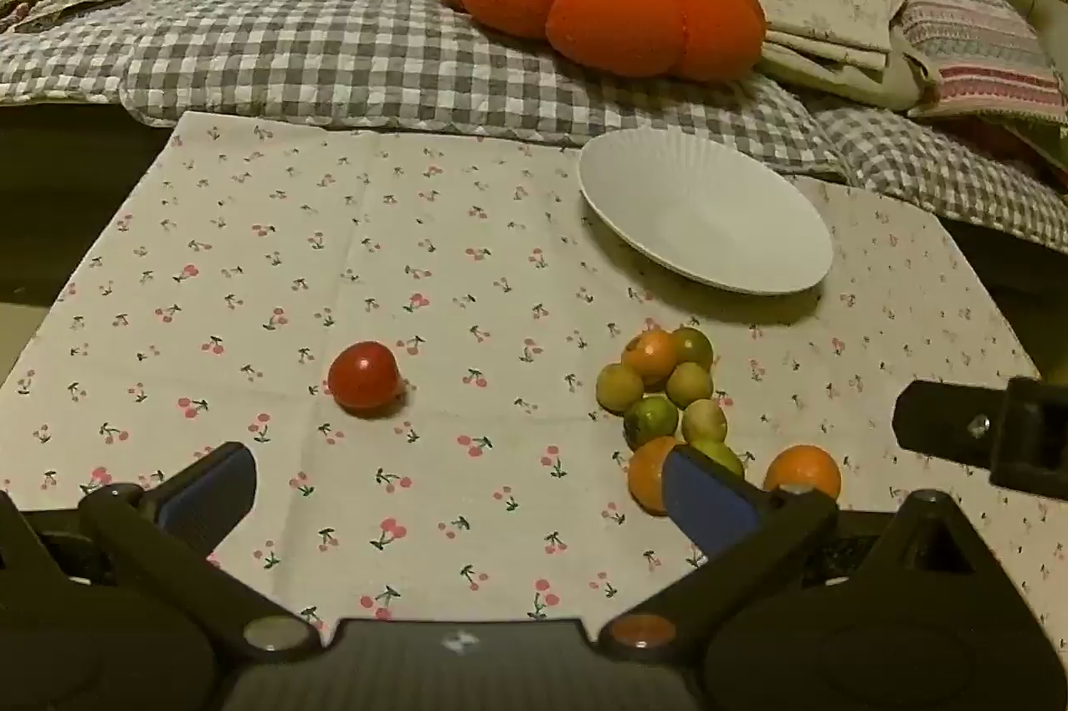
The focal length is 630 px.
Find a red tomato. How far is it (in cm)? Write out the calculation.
Location: (362, 376)
Edges: (328, 387), (396, 368)
Apparent size = √((396 - 328)² + (387 - 368)²) = 71 px
Actual size ≈ 3.7 cm
Distance = focal length · actual size / apparent size = 630 · 3.7 / 71 = 32.8 cm
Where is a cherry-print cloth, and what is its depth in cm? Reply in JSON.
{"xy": [264, 248], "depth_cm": 41.7}
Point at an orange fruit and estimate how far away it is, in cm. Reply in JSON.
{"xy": [803, 463], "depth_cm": 28.5}
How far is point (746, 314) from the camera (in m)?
0.414
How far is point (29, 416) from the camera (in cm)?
29.0
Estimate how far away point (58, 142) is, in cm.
55.1
